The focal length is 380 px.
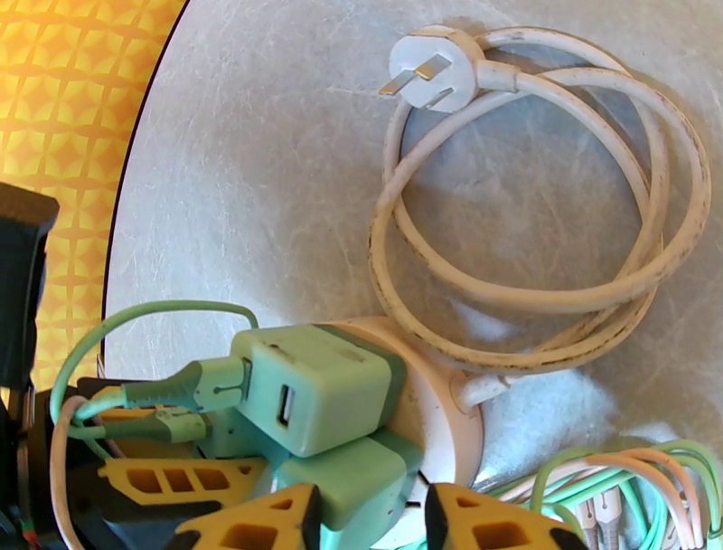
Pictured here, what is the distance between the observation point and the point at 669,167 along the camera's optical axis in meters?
0.092

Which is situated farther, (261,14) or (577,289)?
(261,14)

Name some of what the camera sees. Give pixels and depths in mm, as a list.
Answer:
- limp green leads [182,390]: 97 mm
- mint-green cube-shaped plastic plug [353,493]: 94 mm

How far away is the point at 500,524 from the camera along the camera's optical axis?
6.6cm

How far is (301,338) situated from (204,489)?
60mm

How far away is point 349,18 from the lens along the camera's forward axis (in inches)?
6.72

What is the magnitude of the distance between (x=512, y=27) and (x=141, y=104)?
19.70 inches

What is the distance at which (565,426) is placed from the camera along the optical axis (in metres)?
0.121

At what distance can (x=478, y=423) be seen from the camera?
0.451ft

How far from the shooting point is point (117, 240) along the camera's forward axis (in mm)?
410

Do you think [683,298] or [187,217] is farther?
[187,217]

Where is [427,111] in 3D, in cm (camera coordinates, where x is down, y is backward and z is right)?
(-7.9, -14.8, 2.3)

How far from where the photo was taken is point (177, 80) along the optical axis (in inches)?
12.09

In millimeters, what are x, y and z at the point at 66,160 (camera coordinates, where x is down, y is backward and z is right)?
(-183, -350, -413)

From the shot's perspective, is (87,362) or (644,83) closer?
(644,83)

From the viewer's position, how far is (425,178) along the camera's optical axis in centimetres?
15.2

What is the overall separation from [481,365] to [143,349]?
36.8cm

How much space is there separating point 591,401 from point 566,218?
0.215 ft
